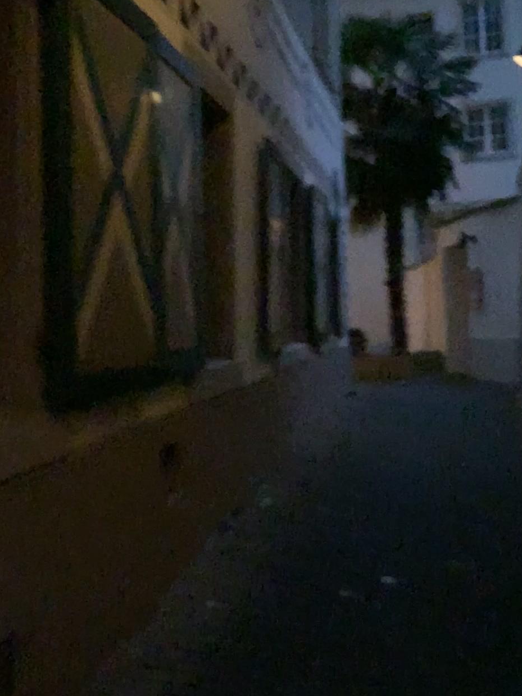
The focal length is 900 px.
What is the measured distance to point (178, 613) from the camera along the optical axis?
146 inches

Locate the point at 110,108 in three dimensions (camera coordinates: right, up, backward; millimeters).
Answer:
(-542, 866, -3201)

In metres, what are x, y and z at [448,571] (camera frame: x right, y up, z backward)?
(0.87, -1.04, -4.31)

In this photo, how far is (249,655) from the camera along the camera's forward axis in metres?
3.34

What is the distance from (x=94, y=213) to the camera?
3.04 meters

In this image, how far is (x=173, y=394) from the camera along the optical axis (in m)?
4.23

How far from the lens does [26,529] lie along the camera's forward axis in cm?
268

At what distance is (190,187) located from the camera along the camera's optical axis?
4321 mm

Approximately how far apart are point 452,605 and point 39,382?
6.85 ft

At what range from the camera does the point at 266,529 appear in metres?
4.95

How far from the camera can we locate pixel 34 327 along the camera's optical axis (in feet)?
9.03

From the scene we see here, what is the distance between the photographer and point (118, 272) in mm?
3270

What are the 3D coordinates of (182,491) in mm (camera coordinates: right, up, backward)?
(-386, -701, -4451)
